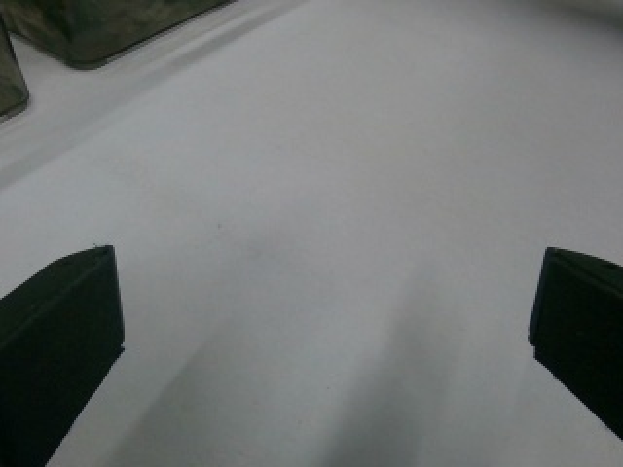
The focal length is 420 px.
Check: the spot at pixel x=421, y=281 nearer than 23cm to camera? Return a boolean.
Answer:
true
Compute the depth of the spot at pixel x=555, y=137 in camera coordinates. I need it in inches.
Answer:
9.0in
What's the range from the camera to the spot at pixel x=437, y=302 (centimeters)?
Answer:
14.7cm
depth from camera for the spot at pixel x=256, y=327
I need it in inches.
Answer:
5.1in
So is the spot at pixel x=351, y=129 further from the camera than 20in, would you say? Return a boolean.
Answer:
false
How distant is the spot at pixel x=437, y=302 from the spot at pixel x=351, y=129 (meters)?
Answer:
0.093m
